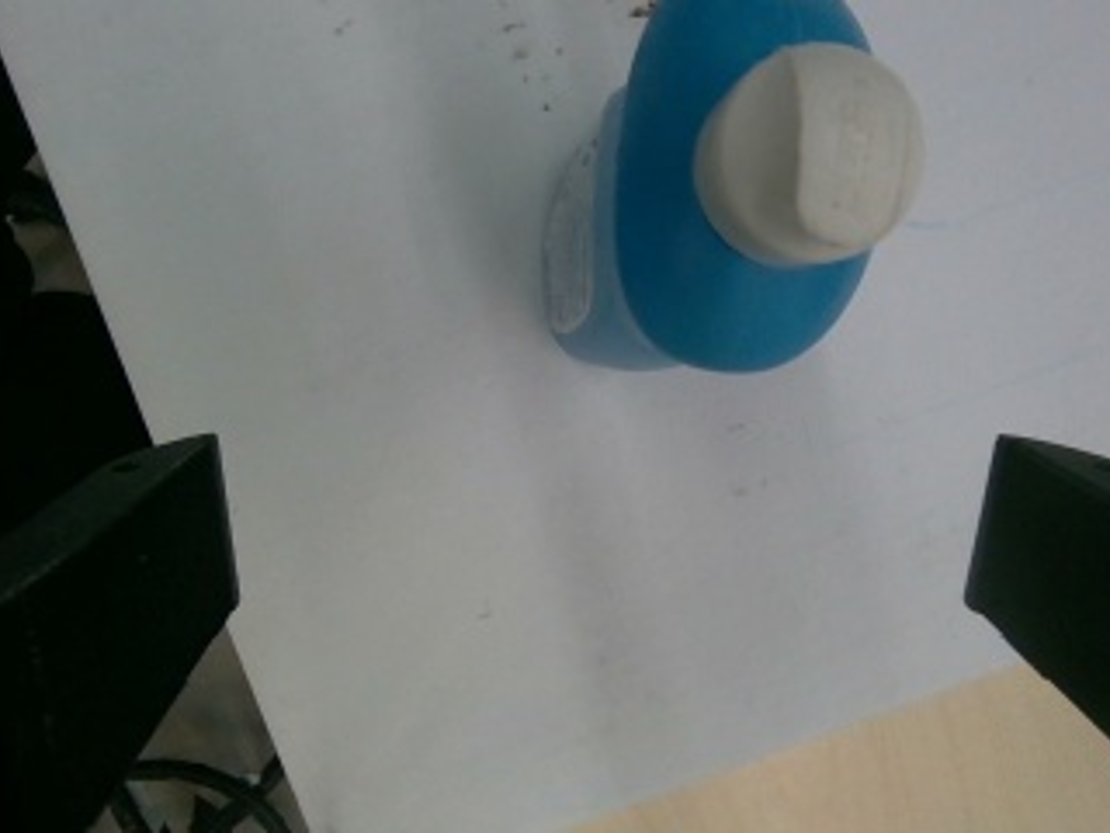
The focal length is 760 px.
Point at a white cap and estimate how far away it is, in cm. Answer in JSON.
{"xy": [809, 161], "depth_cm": 10.4}
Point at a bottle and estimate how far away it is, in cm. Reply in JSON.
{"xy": [744, 182], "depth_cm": 11.2}
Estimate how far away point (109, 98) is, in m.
0.28
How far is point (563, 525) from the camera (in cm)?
30.9
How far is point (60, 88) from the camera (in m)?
0.28
